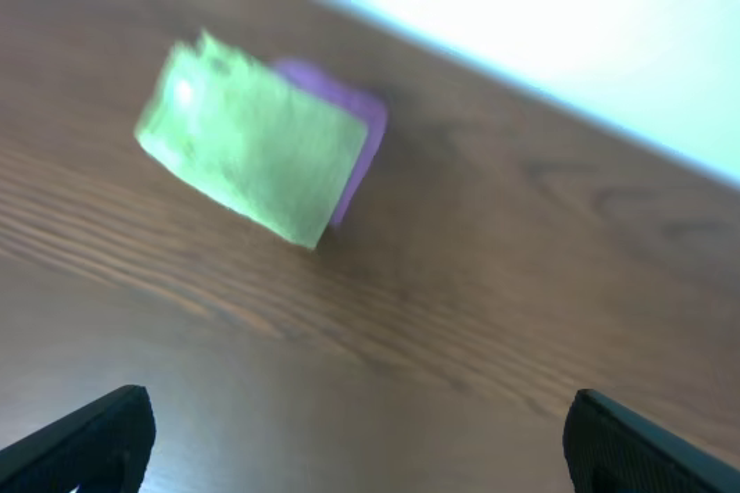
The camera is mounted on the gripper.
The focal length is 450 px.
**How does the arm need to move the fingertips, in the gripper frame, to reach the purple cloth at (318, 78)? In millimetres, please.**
left 34, up 32 and forward 376

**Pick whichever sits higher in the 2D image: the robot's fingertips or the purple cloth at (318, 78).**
the purple cloth at (318, 78)

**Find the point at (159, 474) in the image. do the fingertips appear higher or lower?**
higher

